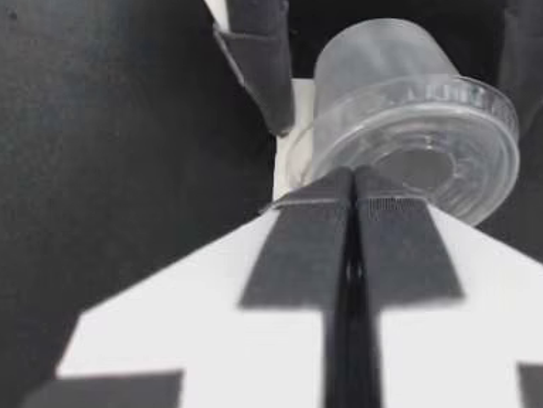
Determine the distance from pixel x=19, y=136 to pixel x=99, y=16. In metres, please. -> About 0.03 m apart.
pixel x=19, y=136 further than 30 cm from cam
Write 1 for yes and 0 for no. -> 0
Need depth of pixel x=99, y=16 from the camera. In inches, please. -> The depth is 8 in.
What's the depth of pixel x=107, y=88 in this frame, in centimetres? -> 20 cm, roughly.
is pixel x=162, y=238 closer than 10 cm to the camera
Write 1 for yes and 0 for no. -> 0
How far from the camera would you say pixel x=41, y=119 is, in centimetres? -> Pixel x=41, y=119 sits about 20 cm away.
